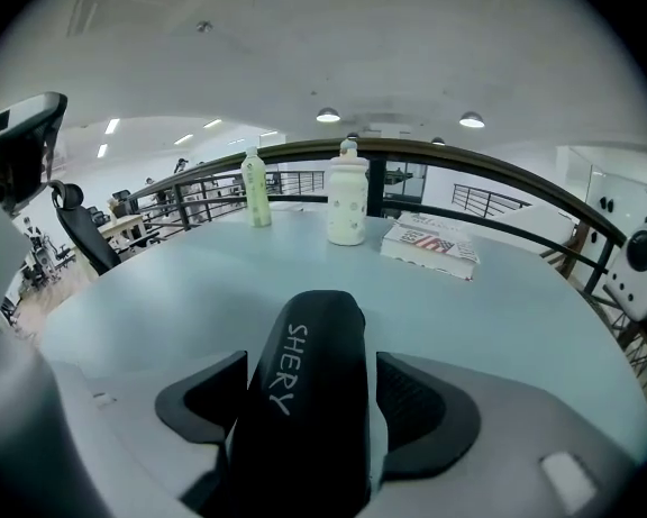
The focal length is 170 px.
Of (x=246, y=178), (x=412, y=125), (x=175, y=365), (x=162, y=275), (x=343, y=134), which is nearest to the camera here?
(x=175, y=365)

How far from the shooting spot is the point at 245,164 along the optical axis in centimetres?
38.6

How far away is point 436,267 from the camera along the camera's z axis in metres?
0.26

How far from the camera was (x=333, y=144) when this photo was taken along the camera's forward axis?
56.5 centimetres

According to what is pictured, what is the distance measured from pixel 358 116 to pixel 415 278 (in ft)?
23.77

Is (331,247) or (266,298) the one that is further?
(331,247)

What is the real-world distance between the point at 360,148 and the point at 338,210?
1.277ft

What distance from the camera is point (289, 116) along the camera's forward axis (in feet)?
12.73

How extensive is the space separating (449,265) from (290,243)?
1.009 ft

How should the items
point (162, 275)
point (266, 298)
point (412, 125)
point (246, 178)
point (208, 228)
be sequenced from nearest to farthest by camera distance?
point (266, 298), point (162, 275), point (246, 178), point (208, 228), point (412, 125)

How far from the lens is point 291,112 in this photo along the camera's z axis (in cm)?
381.7

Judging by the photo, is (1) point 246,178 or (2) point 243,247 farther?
(1) point 246,178

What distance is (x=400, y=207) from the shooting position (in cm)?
62.7

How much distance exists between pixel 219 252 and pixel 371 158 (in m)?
0.58

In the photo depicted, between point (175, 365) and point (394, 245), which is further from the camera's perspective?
point (394, 245)

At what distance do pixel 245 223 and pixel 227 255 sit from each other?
0.23 metres

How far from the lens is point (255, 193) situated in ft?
1.39

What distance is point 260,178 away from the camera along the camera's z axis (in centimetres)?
41.2

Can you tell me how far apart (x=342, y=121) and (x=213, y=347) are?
24.702 ft

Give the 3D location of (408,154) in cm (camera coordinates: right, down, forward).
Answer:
(29.5, -35.9, 51.0)

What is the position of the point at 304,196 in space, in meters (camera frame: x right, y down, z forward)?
(-0.083, -0.293, 0.761)

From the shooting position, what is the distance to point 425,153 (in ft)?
1.57

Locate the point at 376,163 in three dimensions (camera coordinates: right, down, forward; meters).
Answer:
(0.203, -0.357, 0.584)
